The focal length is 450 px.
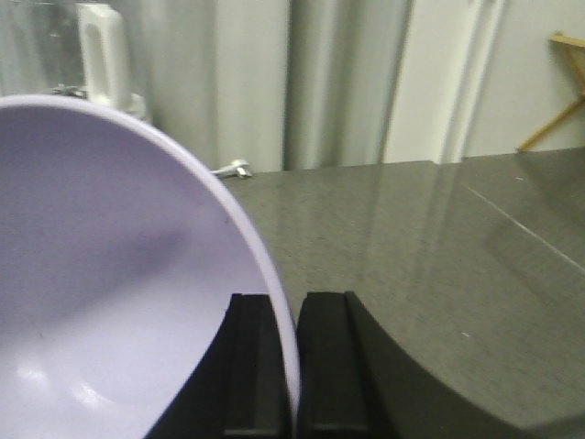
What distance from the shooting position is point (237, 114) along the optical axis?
2.844 feet

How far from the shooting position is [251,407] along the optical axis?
0.075m

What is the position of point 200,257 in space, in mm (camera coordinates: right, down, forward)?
(-29, 12, 143)

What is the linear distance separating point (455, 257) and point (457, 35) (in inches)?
18.45

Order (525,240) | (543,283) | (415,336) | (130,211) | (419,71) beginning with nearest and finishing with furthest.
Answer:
(130,211)
(415,336)
(543,283)
(525,240)
(419,71)

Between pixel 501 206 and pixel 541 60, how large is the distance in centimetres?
37.6

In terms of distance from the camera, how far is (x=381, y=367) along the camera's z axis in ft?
0.267

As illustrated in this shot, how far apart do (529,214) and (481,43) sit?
354 mm

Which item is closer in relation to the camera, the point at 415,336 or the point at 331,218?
the point at 415,336

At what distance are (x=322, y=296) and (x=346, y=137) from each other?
880mm

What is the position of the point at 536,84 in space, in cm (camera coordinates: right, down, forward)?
(53.6, -29.6, 100.1)

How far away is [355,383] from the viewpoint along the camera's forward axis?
3.28 inches

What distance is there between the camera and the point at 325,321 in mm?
103

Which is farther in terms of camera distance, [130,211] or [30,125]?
[130,211]

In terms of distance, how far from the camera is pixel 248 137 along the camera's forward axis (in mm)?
889

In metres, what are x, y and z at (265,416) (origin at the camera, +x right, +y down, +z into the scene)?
(-0.004, 0.031, 0.073)

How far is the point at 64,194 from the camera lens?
0.140 meters

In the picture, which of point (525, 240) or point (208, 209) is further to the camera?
point (525, 240)

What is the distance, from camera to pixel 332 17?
0.814 m

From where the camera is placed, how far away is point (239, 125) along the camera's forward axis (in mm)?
876

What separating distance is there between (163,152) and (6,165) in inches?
1.93

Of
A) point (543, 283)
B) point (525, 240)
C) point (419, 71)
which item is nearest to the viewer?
point (543, 283)

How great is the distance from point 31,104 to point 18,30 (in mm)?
635
